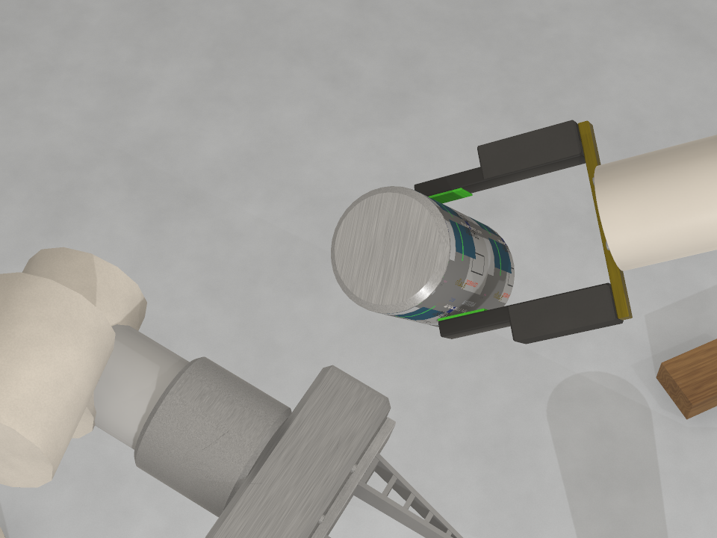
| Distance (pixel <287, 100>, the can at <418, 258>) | 21.6 inches |
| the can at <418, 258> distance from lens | 26.0 inches |
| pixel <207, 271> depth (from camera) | 41.9 inches |
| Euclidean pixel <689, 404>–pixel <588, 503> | 4.3 inches |
